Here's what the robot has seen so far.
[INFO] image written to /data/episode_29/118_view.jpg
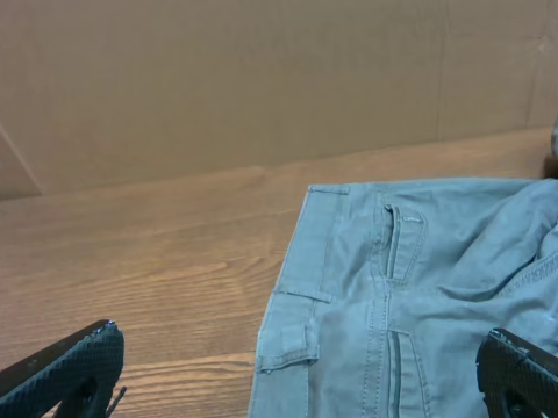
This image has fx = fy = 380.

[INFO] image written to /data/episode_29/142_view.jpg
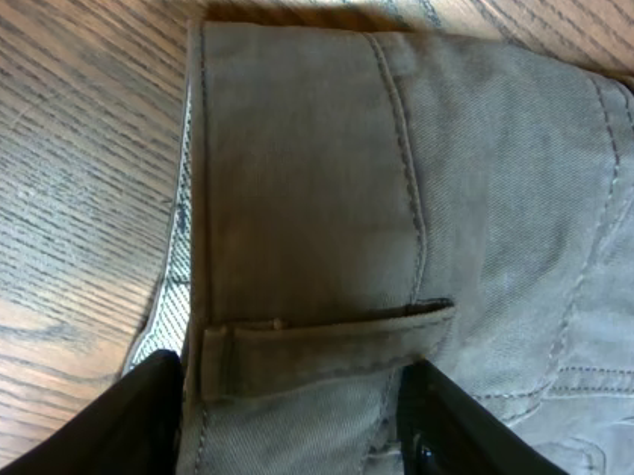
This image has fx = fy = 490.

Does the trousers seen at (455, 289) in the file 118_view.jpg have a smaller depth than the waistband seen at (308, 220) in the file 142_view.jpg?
no
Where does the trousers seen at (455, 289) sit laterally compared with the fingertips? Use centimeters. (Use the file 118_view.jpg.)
right: 12.1 cm
